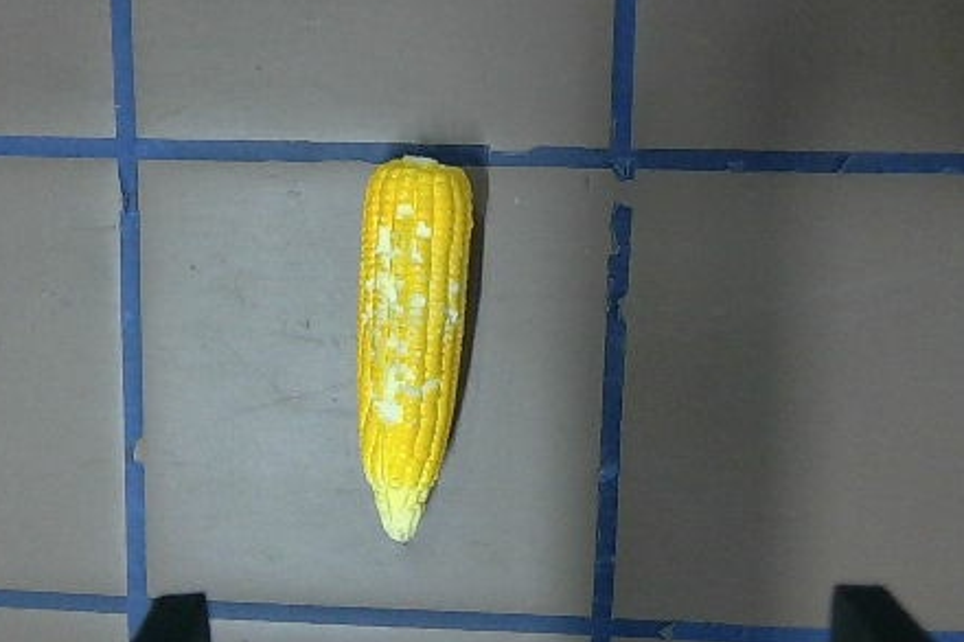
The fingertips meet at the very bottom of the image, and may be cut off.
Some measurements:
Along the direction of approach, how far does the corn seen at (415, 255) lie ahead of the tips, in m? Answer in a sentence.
Measured along the approach axis, the fingertips are short of the corn seen at (415, 255) by 0.289m.
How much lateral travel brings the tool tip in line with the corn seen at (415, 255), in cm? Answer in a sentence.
Laterally, the corn seen at (415, 255) lies away from the gripper tips by 2.1cm to the left.
